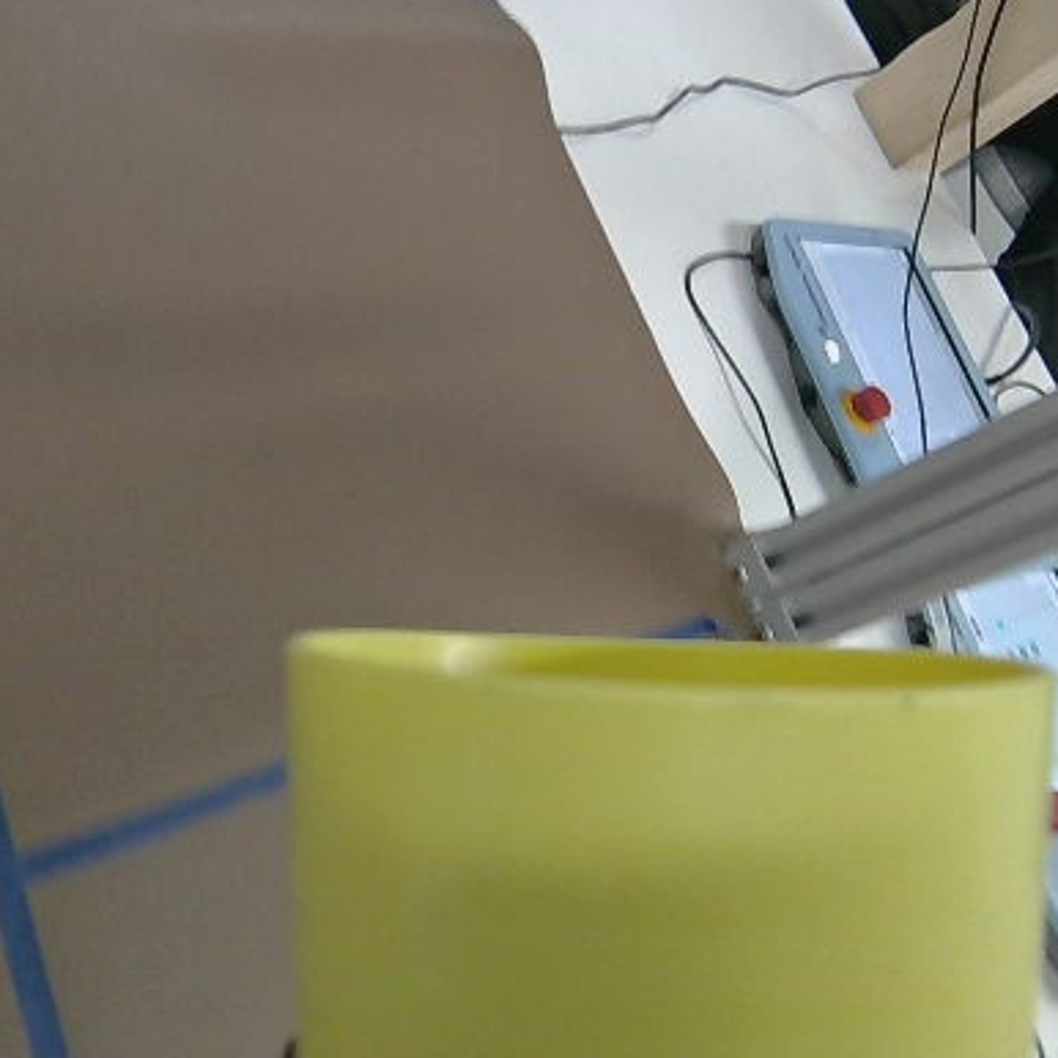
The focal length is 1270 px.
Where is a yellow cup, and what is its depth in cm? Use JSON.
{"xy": [579, 845], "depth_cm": 11.1}
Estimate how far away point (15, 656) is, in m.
0.412
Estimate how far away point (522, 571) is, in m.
0.563
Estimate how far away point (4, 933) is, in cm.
37.3
